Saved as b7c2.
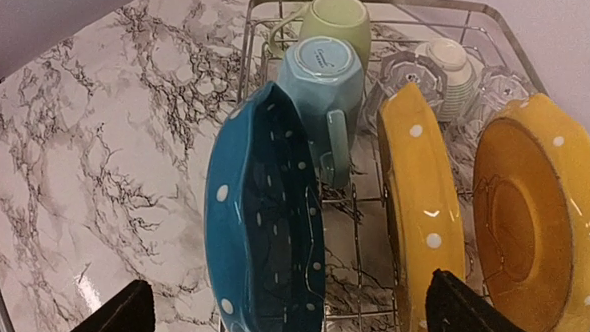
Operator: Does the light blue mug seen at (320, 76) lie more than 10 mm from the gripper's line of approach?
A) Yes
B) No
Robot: A) Yes
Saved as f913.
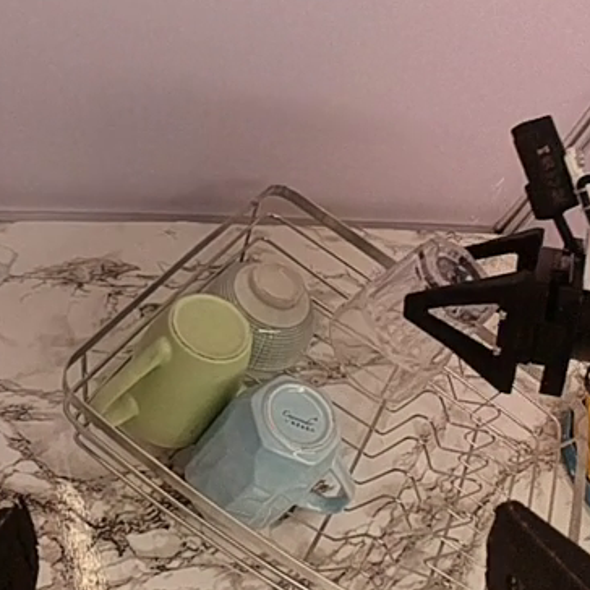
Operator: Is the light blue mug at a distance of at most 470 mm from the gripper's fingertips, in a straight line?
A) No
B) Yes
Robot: B) Yes
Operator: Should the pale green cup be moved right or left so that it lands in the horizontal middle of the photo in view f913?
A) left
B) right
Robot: B) right
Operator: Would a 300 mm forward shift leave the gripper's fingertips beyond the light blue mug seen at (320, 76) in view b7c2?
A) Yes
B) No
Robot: A) Yes
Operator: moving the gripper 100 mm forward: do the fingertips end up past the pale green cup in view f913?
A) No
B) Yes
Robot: A) No
